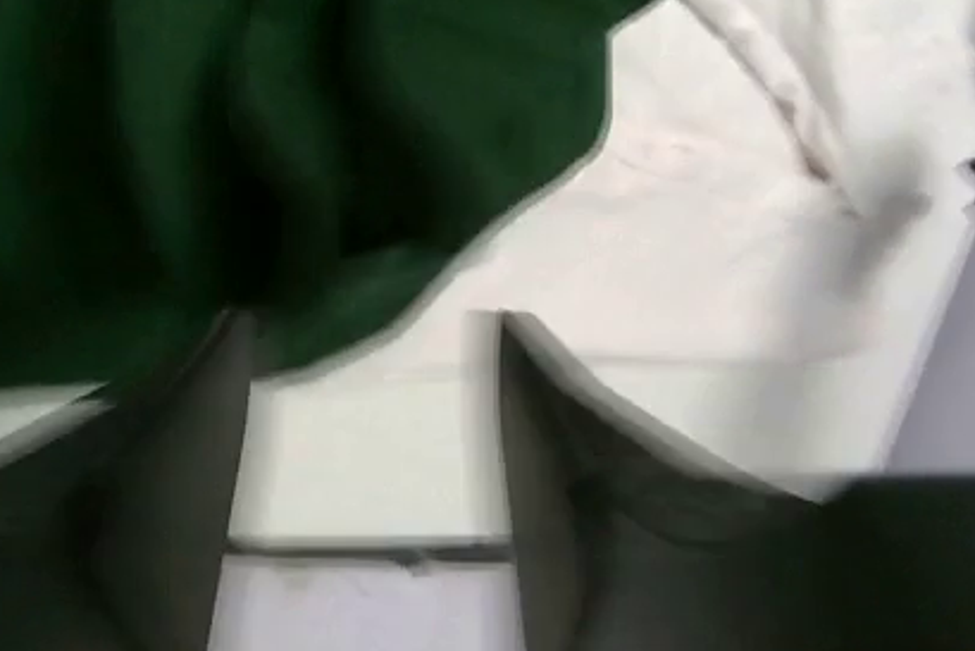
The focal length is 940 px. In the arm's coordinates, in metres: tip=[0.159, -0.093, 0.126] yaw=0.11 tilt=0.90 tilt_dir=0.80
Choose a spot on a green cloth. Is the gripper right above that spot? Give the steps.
Green cloth: at (256, 1)
Where the gripper would land: (81, 183)
Gap right in the picture ≈ 0.052 m
Gap up in the picture ≈ 0.037 m
Picture right, in the arm's axes = (cos(yaw), sin(yaw)) = (cos(0.11), sin(0.11)) = (0.994, 0.110)
Picture up, in the arm's axes = (-sin(yaw), cos(yaw)) = (-0.110, 0.994)
Move = gap right × picture right + gap up × picture up = 0.052 × (0.994, 0.110) + 0.037 × (-0.110, 0.994) = (0.048, 0.042) m
Target = tip + move = (0.159, -0.093) + (0.048, 0.042) = (0.207, -0.051) m
Length of the move = √(0.048² + 0.042²) = 0.064 m
Lined up (within 0.02 m)? 0.064 ≥ 0.02, so no
